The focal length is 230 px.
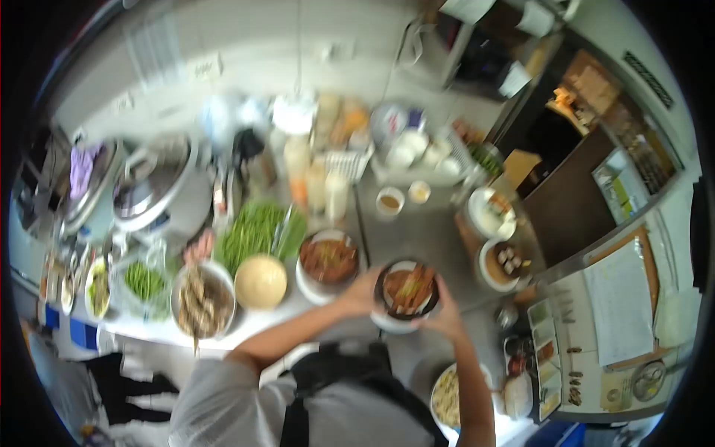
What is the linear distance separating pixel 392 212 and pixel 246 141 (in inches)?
20.43

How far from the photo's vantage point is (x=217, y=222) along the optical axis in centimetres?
58.3

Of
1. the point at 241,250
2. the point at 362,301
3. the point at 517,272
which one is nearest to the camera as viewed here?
the point at 362,301

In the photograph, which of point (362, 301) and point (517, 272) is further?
point (517, 272)

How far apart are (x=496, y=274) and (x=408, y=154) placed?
518 mm

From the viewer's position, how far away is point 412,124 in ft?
2.73

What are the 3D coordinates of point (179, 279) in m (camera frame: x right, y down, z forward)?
(-0.521, 0.133, 0.503)

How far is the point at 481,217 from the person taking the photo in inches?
30.28

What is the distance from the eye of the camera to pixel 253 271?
1.858 ft

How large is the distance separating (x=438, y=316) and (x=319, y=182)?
0.44 metres

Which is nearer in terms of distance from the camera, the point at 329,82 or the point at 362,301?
the point at 362,301

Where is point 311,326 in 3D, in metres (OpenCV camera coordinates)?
(-0.089, 0.175, 0.401)

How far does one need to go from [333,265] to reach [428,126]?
672 mm

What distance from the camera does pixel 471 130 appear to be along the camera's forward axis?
82.2 centimetres

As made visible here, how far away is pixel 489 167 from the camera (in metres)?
0.84

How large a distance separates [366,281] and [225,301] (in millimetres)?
377

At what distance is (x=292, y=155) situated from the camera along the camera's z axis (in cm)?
57.0

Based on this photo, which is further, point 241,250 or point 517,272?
point 517,272

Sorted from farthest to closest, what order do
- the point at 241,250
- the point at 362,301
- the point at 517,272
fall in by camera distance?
the point at 517,272 > the point at 241,250 > the point at 362,301

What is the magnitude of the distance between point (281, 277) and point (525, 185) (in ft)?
8.77

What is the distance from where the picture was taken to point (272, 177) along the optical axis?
2.428 ft

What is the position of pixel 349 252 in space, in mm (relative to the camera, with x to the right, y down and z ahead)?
(-23, 43, 529)

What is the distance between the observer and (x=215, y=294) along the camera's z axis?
1.690ft
